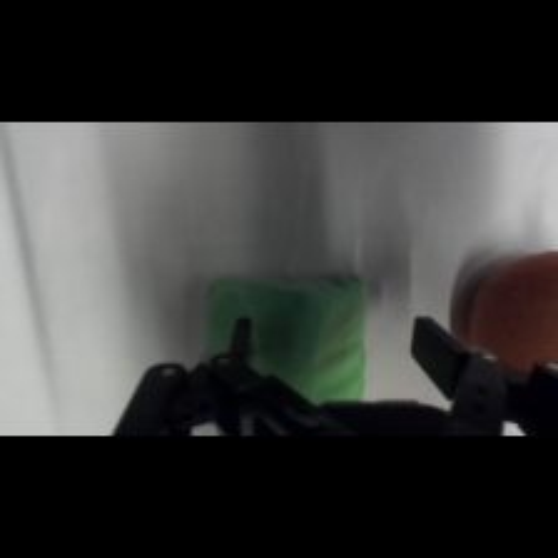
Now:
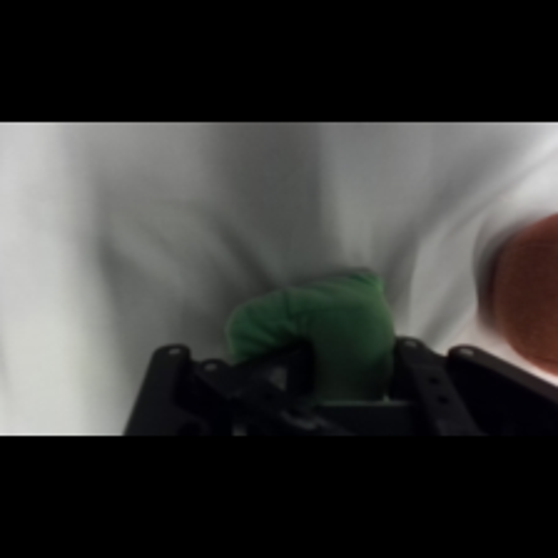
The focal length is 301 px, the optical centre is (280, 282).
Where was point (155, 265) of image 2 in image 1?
[182, 316]
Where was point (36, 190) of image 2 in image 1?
[90, 264]
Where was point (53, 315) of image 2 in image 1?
[104, 358]
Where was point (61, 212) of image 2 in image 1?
[109, 280]
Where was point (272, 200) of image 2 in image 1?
[274, 260]
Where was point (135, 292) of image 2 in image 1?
[167, 338]
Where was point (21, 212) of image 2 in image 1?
[79, 282]
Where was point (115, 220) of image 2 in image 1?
[150, 283]
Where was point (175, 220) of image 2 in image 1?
[197, 280]
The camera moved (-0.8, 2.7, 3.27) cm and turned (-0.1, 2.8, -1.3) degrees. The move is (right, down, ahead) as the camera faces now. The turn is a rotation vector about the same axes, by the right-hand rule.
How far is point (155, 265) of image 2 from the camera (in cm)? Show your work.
In image 1: (182, 316)
Lens distortion: small
Without the rotation = (182, 316) rotated by (0.1, -2.8, 1.3) degrees = (165, 314)
Parallax in y = 314 − 265 = 49 px
Pixels from centre = 314 − 282 = 32 px
Depth = (focal length × move down − pixels from centre × move ahead) / parallax = (301 × 2.7 − 32 × 3.27) / 49 = (812.7 − 104.64) / 49 = 708.06 / 49 = 14.5 cm
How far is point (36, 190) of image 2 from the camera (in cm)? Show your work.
In image 1: (90, 264)
Lens distortion: small
Without the rotation = (90, 264) rotated by (0.1, -2.8, 1.3) degrees = (69, 258)
Parallax in y = 258 − 190 = 68 px
Pixels from centre = 258 − 282 = -24 px
Depth = (focal length × move down − pixels from centre × move ahead) / parallax = (301 × 2.7 − (-24) × 3.27) / 68 = (812.7 − (-78.48)) / 68 = 891.18 / 68 = 13.1 cm
